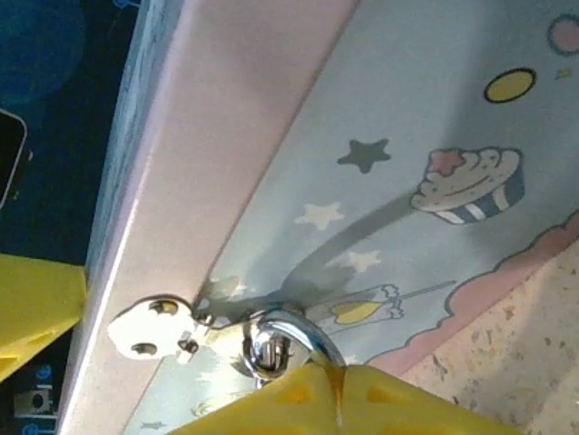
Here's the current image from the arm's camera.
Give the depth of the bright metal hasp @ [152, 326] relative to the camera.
~102 mm
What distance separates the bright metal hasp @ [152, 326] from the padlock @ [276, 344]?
~24 mm
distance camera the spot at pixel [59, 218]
~710 mm
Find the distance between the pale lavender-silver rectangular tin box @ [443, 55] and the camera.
~61 mm
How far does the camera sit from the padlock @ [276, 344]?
~111 mm
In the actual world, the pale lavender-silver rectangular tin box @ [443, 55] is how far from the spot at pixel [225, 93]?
~25 mm
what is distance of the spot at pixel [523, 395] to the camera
~101 mm
